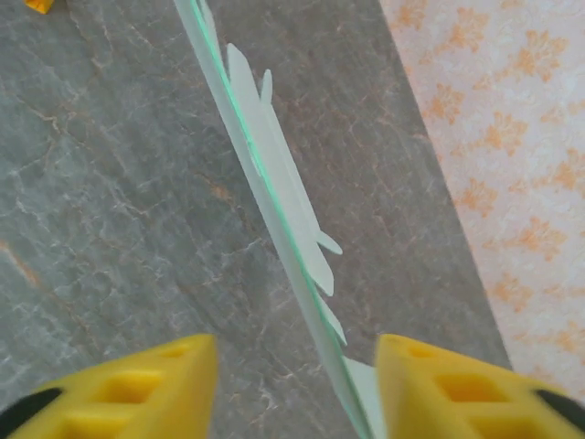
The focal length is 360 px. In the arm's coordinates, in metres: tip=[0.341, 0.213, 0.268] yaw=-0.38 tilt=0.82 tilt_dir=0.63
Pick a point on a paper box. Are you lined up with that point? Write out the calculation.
Paper box: pixel (275, 175)
Spot straight below the gripper: (150, 311)
Offset right in the picture ≈ 0.117 m
Offset up in the picture ≈ 0.144 m
Picture right, in the arm's axes = (cos(yaw), sin(yaw)) = (cos(-0.38), sin(-0.38)) = (0.929, -0.371)
Picture up, in the arm's axes = (-sin(yaw), cos(yaw)) = (0.371, 0.929)
Move = offset right × picture right + offset up × picture up = 0.117 × (0.929, -0.371) + 0.144 × (0.371, 0.929) = (0.162, 0.090) m
New position = tip + move = (0.341, 0.213) + (0.162, 0.090) = (0.503, 0.303) m
Distance to move = √(0.162² + 0.090²) = 0.185 m
Lined up (within 0.02 m)? 0.185 ≥ 0.02, so no
